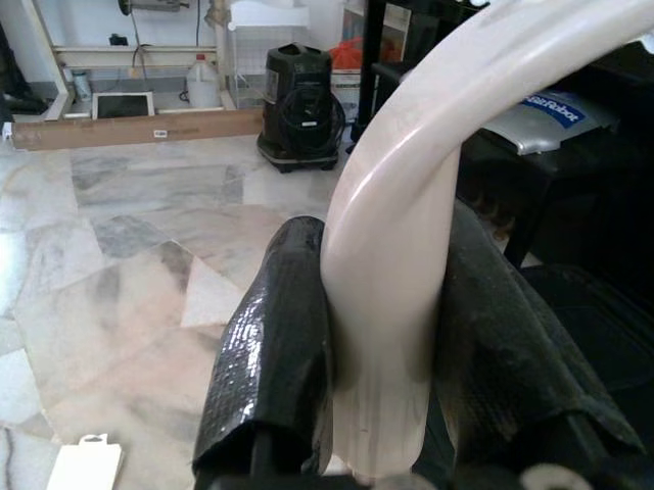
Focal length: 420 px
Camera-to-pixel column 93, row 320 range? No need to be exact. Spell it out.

nine hundred twenty-five millimetres

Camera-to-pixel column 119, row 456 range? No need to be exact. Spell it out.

six hundred ninety-one millimetres

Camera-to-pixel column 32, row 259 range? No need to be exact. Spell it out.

one thousand sixty-six millimetres

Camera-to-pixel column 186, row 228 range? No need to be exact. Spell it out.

one thousand two hundred fifteen millimetres

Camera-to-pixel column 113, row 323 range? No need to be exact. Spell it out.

nine hundred twenty-four millimetres

